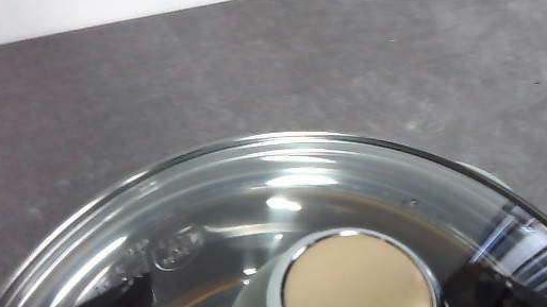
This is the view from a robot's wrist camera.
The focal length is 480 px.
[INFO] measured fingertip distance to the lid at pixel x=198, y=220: 4.1 inches
